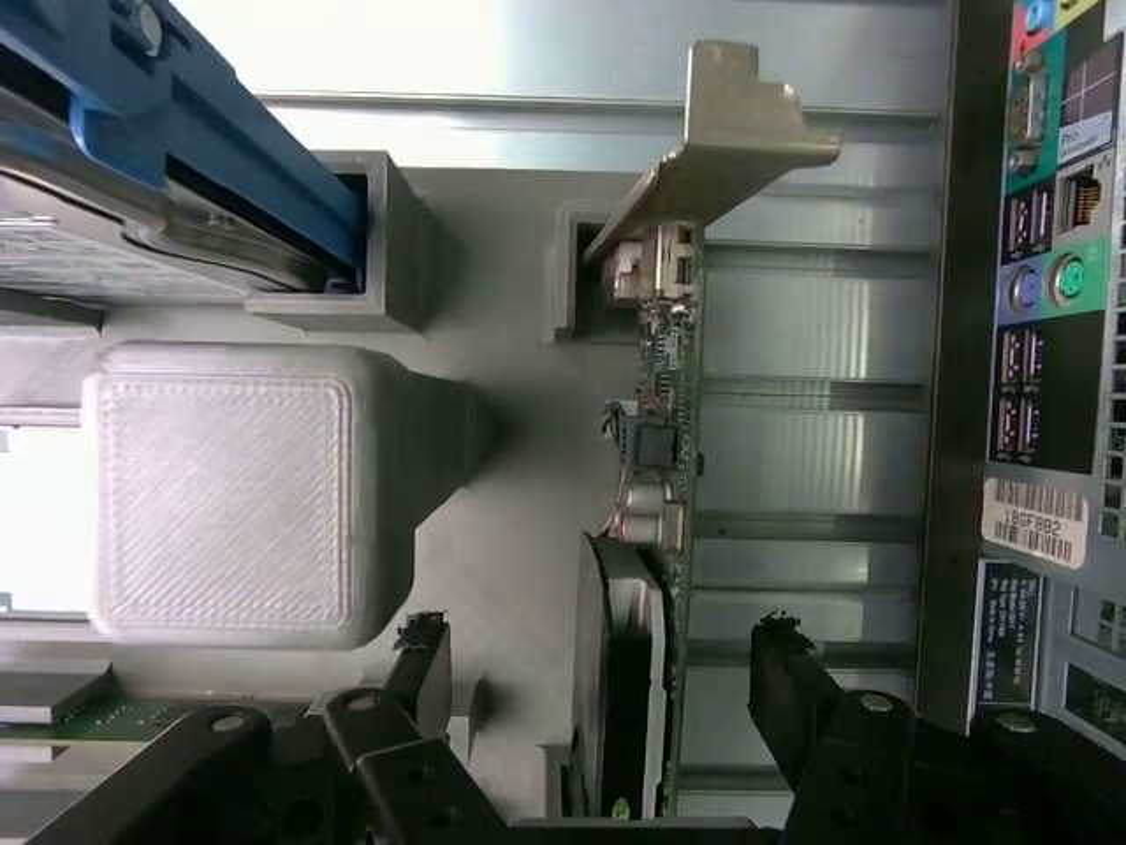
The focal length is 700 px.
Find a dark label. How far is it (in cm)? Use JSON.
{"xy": [1007, 636], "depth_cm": 19.4}
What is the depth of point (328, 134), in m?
0.203
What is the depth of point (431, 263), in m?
0.199
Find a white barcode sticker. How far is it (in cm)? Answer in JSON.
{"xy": [1037, 521], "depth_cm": 17.1}
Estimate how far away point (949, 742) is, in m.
0.093
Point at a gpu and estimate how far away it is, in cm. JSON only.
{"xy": [660, 405], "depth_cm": 14.3}
